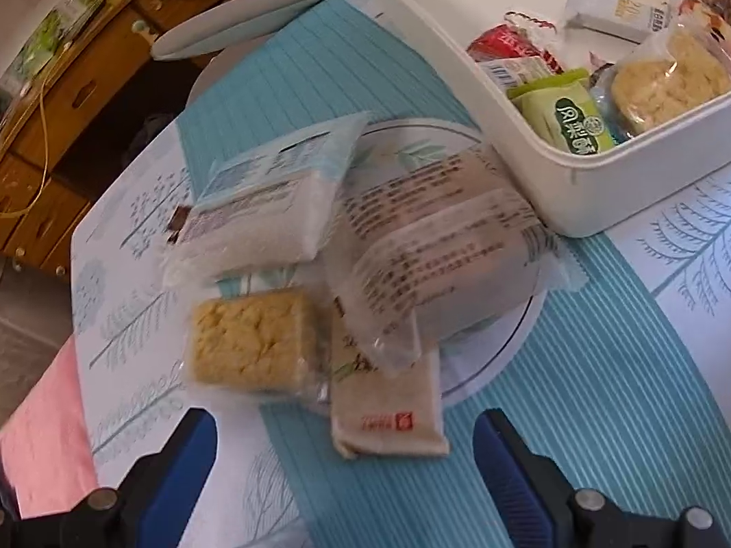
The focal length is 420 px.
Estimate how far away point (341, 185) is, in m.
0.218
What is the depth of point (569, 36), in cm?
23.5
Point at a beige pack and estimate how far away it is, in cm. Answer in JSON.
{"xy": [388, 403], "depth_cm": 20.8}
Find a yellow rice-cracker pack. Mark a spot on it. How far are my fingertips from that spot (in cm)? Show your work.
Where the fingertips would meet: at (347, 417), depth ≈ 12.9 cm
Yellow rice-cracker pack: at (257, 344), depth ≈ 23.6 cm
Forward = object depth - fingertip depth = 23.6 - 12.9 = 10.7 cm
Right of the fingertips ≈ -5.0 cm
Down from the fingertips ≈ -1.2 cm
Total distance = sqrt(forward^2 + right^2 + down^2) = sqrt(10.7^2 + (-5.0)^2 + (-1.2)^2) = 11.9 cm
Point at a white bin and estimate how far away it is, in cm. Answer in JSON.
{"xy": [679, 159], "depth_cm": 13.9}
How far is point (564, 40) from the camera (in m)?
0.234
